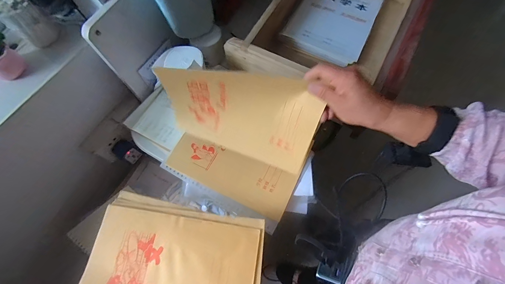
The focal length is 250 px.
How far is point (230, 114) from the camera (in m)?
0.391
